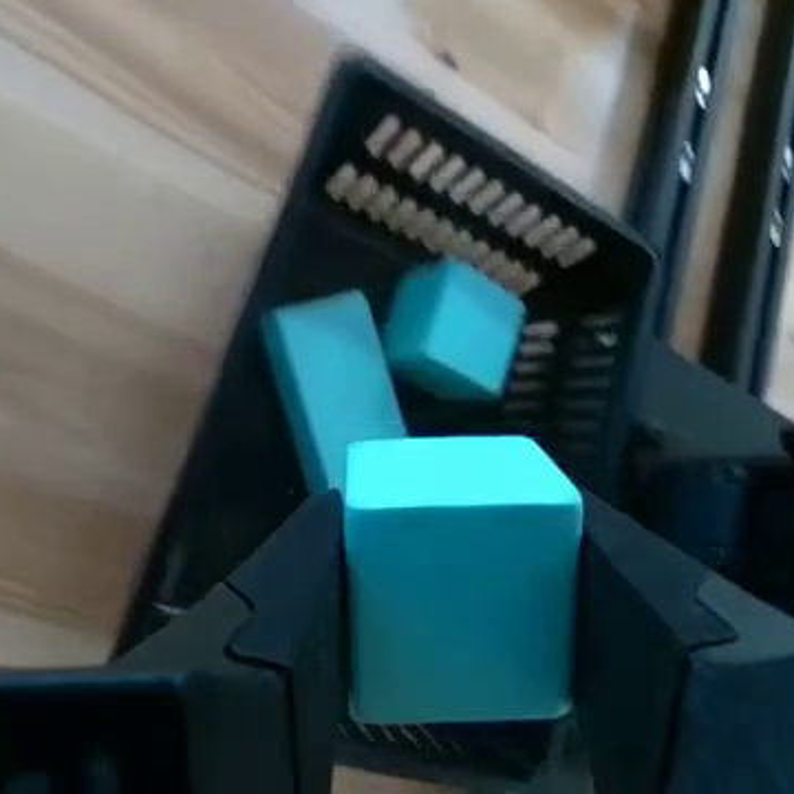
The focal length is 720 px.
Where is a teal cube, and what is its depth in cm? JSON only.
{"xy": [464, 528], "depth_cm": 8.5}
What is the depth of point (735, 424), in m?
0.266
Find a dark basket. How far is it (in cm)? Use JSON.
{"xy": [415, 190], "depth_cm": 20.7}
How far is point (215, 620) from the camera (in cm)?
6.6
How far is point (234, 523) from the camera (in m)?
0.203
